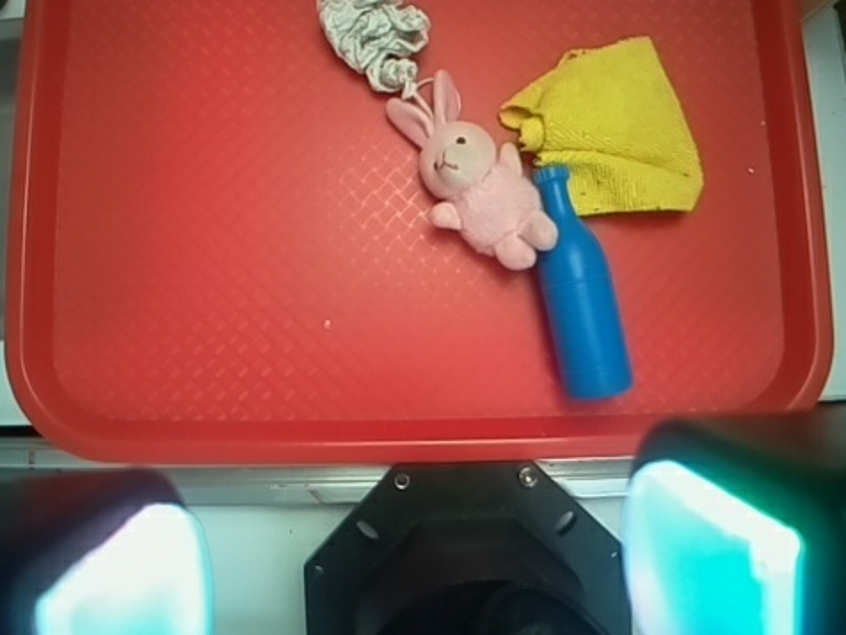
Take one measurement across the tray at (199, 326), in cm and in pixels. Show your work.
Physical span ≈ 41.1 cm
Opposite edges: (13, 171), (816, 171)
Apparent span = 816 − 13 = 803 px
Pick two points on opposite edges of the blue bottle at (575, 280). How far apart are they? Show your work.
Physical span ≈ 10.9 cm
Opposite edges: (551, 168), (601, 399)
Apparent span = √((601 − 551)² + (399 − 168)²) = 236 px
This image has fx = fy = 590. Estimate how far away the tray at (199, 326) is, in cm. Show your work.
Distance = focal length × physical span / apparent span = 590 × 41.1 / 803 = 30.2 cm
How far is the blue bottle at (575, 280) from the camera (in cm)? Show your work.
Distance = focal length × physical span / apparent span = 590 × 10.9 / 236 = 27.2 cm
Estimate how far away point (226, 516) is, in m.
0.29
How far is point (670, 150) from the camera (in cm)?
28.6
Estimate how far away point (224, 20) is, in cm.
30.7
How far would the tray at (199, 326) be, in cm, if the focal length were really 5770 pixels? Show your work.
Distance = focal length × physical span / apparent span = 5770 × 41.1 / 803 = 295.3 cm
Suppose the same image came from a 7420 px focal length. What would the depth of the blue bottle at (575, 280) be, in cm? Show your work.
Distance = focal length × physical span / apparent span = 7420 × 10.9 / 236 = 342.7 cm
